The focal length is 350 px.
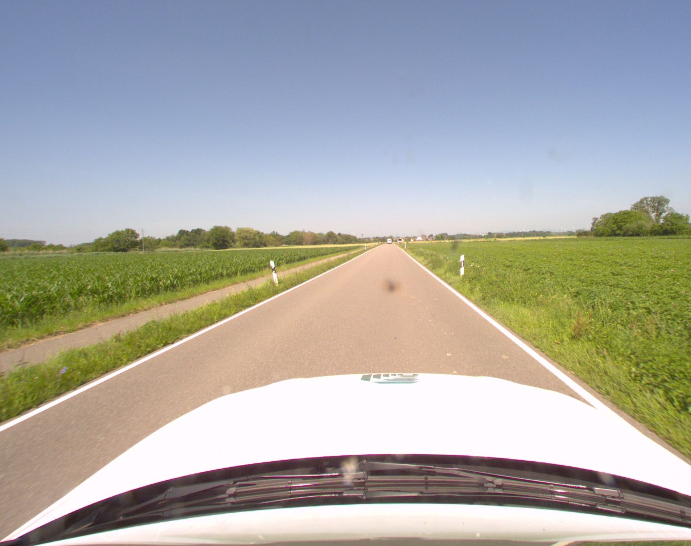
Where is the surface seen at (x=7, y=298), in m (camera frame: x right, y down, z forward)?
(-9.51, 0.63, 11.32)

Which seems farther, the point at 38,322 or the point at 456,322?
the point at 38,322

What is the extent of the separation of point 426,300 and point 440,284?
11.0 feet

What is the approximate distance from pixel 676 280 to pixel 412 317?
8.73m

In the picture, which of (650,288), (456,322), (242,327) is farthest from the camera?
(650,288)

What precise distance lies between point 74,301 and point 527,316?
467 inches

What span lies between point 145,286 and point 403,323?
443 inches

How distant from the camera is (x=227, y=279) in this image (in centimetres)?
1921

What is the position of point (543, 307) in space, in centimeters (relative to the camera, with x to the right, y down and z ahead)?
(369, 64, 623)

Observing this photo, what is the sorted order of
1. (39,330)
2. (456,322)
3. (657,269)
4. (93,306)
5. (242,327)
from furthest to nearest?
(657,269)
(93,306)
(39,330)
(242,327)
(456,322)

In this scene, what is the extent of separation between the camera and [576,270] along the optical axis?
13.6 metres

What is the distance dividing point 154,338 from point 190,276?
1207cm

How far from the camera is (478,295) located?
343 inches

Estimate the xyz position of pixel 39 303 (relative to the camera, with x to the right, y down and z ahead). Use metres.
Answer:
(-8.21, 0.76, 10.72)

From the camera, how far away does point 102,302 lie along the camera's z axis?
12053mm

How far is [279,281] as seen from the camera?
1420cm

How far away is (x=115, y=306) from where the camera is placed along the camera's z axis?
1239cm

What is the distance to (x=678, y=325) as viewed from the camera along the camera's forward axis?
14.8 ft

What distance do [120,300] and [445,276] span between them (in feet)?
38.1

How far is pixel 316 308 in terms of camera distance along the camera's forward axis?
851 cm

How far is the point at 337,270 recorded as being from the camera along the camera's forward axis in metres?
20.6

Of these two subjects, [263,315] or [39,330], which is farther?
[39,330]

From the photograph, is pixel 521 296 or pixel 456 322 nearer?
pixel 456 322
